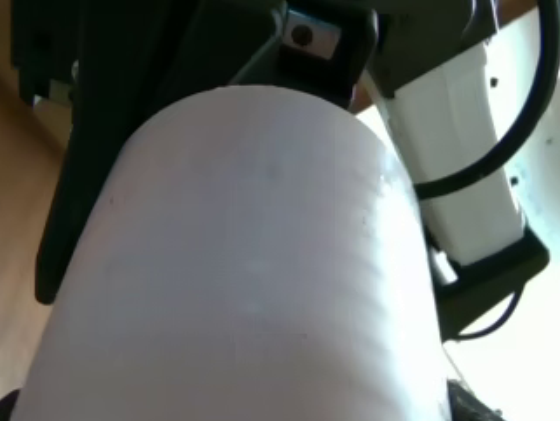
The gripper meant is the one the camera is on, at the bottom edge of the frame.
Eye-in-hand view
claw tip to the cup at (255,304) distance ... 3.1 cm
